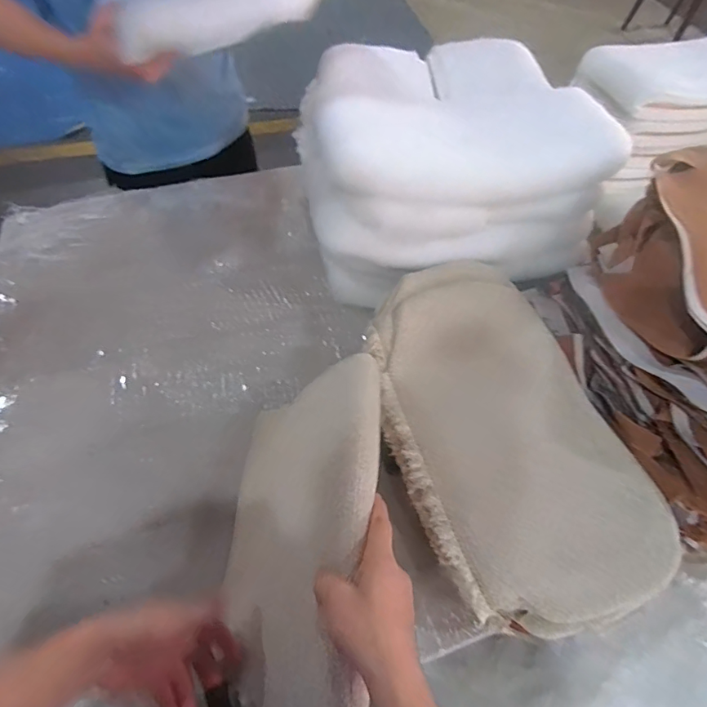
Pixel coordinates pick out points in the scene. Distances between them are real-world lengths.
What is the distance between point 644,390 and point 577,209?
0.288 metres

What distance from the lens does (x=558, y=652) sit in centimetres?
67.0

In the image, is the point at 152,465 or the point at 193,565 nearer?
the point at 193,565

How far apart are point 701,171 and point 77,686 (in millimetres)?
899

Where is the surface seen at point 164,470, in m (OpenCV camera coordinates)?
(-0.283, 0.175, 0.684)

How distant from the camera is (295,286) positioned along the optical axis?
35.55 inches

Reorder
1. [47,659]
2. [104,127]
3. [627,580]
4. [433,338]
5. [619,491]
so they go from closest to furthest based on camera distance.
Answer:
[47,659] < [627,580] < [619,491] < [433,338] < [104,127]

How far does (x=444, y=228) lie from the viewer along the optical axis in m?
0.659

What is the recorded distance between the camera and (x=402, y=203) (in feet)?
2.078

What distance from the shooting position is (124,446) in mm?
705

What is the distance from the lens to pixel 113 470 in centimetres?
68.3

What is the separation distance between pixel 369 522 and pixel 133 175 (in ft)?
3.113

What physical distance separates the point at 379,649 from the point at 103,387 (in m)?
0.611

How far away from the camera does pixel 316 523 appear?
49.9 centimetres

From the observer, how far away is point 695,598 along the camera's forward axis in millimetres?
603

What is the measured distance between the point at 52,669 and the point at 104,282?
2.216ft

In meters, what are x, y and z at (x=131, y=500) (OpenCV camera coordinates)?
(-0.321, 0.212, 0.661)

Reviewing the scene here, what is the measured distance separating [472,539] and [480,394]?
201mm

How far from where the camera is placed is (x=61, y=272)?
87.0 cm

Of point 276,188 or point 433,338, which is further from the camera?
point 276,188

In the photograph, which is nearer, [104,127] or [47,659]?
[47,659]

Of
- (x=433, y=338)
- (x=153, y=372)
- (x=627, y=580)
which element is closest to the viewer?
(x=627, y=580)

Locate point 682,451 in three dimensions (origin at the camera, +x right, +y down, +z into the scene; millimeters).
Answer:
(425, 127, 589)
